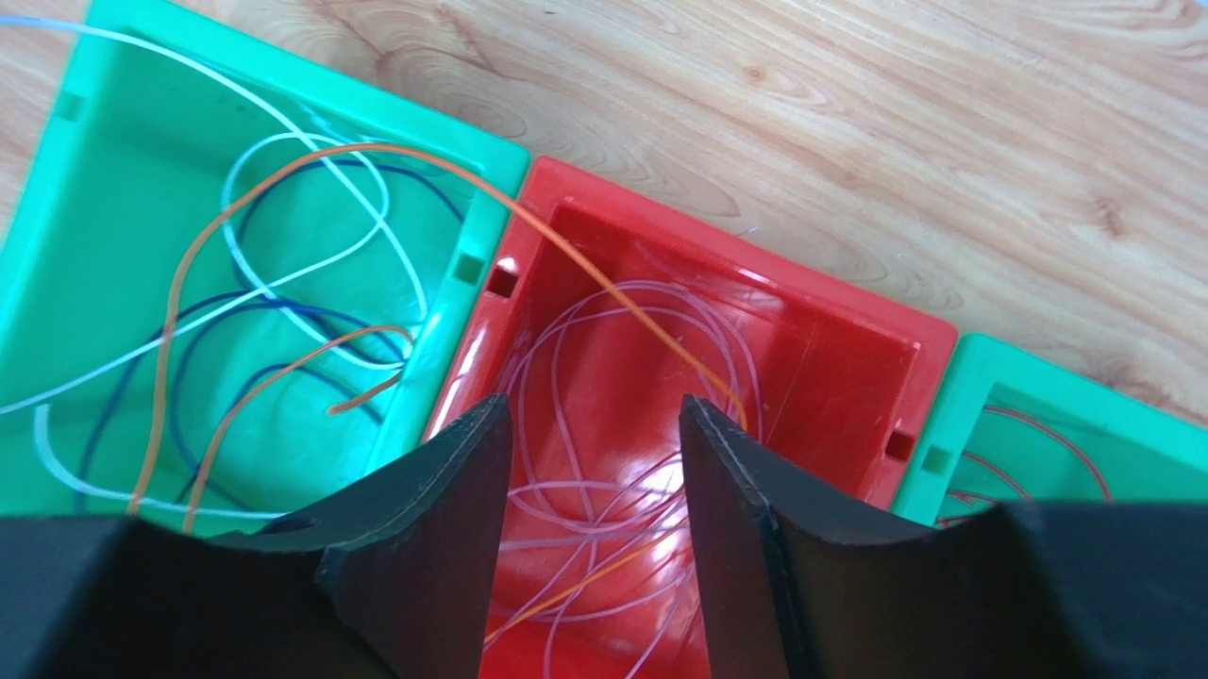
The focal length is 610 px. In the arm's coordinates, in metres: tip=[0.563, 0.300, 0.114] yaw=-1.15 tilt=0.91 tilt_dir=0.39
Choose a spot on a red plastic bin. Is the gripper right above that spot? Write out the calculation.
Red plastic bin: pixel (857, 413)
Going straight down, the gripper lands at: (590, 387)
Error right in the image ≈ 0.076 m
Error up in the image ≈ -0.004 m
Image right, in the arm's axes = (cos(yaw), sin(yaw)) = (cos(-1.15), sin(-1.15)) = (0.408, -0.913)
Image up, in the arm's axes = (-sin(yaw), cos(yaw)) = (0.913, 0.408)
Move = error right * image right + error up * image up = 0.076 * (0.408, -0.913) + (-0.004) * (0.913, 0.408) = (0.027, -0.071) m
Target = tip + move = (0.563, 0.300) + (0.027, -0.071) = (0.590, 0.229) m
Distance to move = sqrt(0.027^2 + (-0.071)^2) = 0.076 m
Lined up (within 0.02 m)? 0.076 >= 0.02, so no
